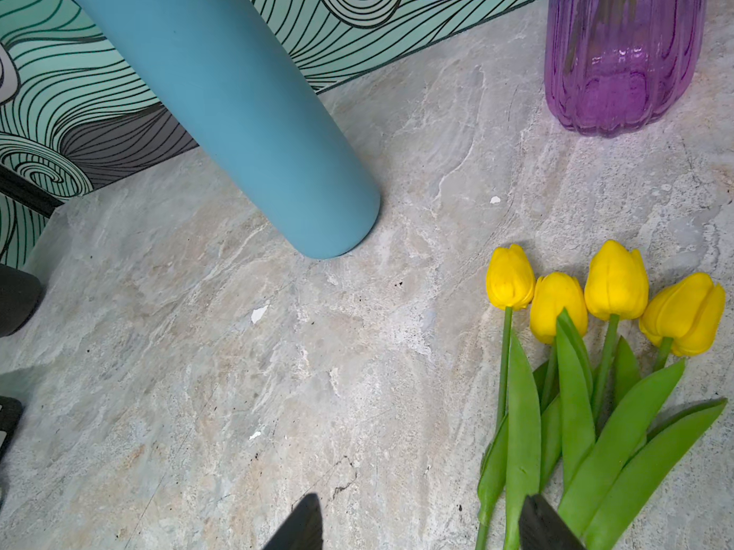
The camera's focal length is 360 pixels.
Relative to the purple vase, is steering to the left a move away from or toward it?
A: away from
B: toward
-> A
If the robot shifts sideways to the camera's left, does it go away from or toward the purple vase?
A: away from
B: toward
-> A
